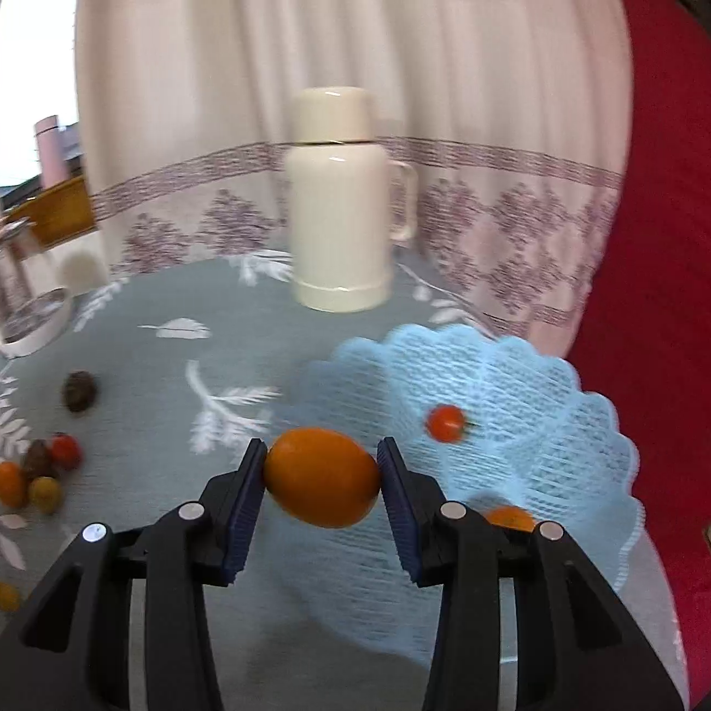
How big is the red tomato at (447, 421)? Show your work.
Actual size ~ 2.6 cm
Opposite edges: (438, 441), (455, 405)
Size in pixels = sqrt((455 - 438)**2 + (441 - 405)**2) = 40 px
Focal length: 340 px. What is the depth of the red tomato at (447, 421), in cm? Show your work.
Distance from the camera = focal length * actual size / size in pixels = 340 * 2.6 / 40 = 22.1 cm
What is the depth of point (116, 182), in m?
0.431
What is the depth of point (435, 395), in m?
0.237
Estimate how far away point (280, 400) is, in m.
0.267
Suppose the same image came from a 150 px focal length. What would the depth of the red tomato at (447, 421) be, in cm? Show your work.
Distance from the camera = focal length * actual size / size in pixels = 150 * 2.6 / 40 = 9.8 cm
